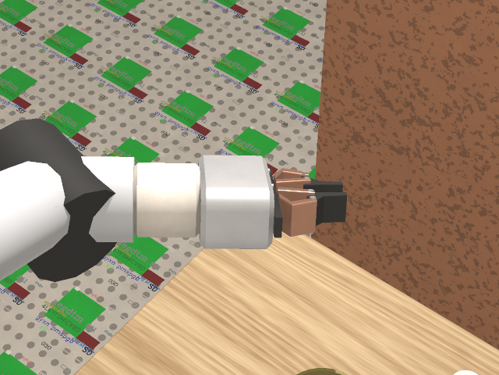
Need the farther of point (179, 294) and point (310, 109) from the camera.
point (310, 109)
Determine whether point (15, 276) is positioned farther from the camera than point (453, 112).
yes
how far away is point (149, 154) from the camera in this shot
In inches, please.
102.3 inches
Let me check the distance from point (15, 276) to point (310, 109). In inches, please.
31.7 inches
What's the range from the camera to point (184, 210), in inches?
35.0 inches
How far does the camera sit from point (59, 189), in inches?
33.5 inches
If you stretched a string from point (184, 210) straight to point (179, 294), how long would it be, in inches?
11.9 inches
